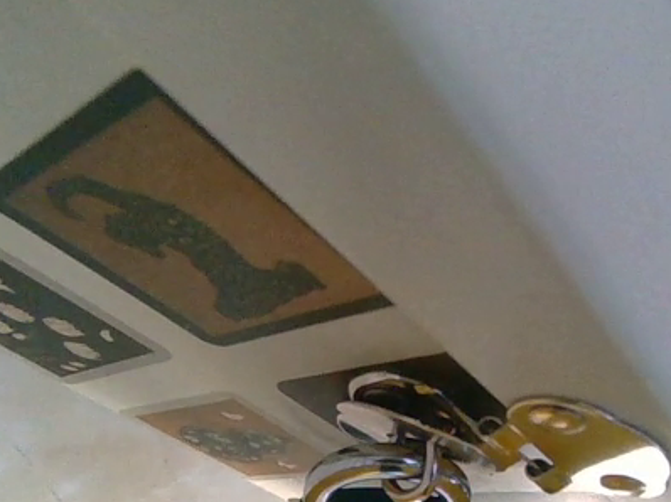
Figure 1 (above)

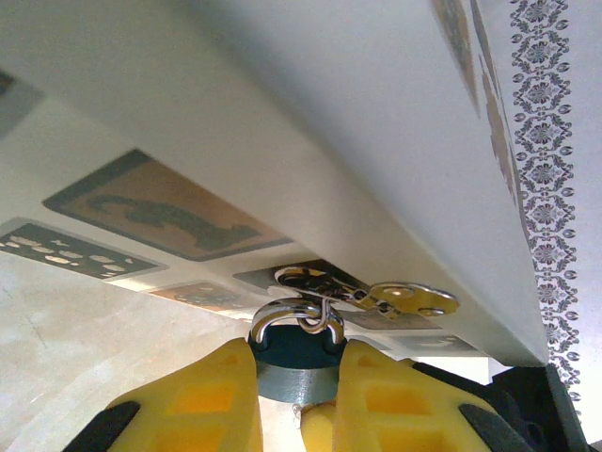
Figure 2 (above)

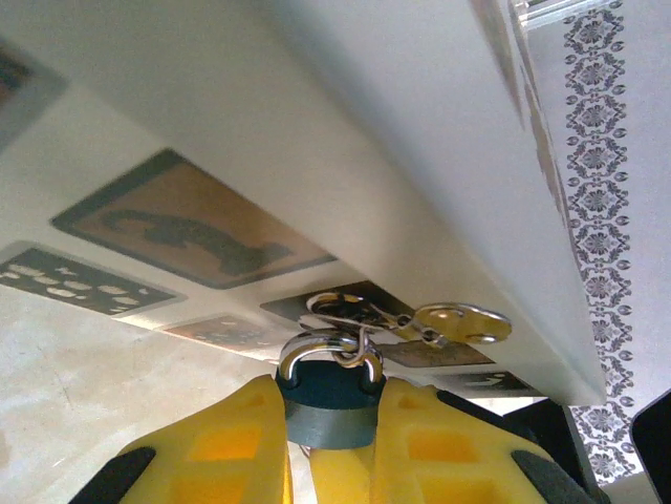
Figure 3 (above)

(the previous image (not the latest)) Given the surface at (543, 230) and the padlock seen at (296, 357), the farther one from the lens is the surface at (543, 230).
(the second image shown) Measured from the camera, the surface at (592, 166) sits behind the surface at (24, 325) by 15.9 in.
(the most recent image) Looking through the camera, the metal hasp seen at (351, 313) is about 3.3 in away.
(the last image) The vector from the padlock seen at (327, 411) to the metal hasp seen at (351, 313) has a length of 0.9 in.
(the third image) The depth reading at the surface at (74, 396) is 4.6 in.
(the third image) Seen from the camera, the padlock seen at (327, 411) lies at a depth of 3.4 in.
